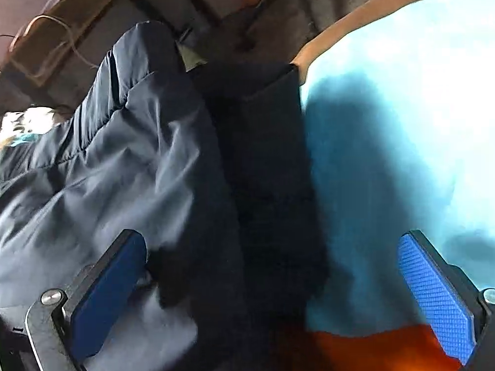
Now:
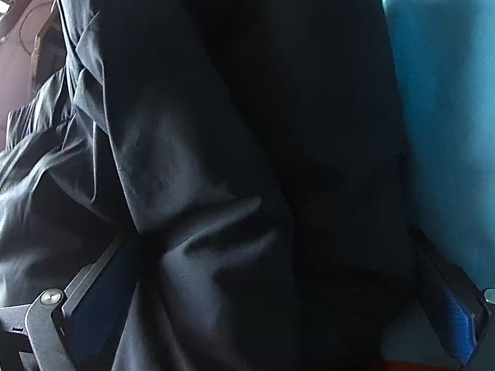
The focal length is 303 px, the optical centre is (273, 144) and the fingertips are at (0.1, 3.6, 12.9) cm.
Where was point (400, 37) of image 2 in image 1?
[312, 124]
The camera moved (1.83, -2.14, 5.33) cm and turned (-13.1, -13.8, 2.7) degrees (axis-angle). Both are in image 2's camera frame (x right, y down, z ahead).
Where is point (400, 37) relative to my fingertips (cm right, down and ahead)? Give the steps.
Match in image 1: (312, 124)
Lens distortion: too large to triangulate
Depth by eye: about 11.6 cm
Right of the camera: about 5.5 cm
Down from the camera: about -4.6 cm
Offset = (right, down, depth) - fingertips = (5.5, -4.6, 11.6) - (0.1, 3.6, 12.9) = (5.4, -8.2, -1.3) cm
Would closing now pinch that exact spot? no
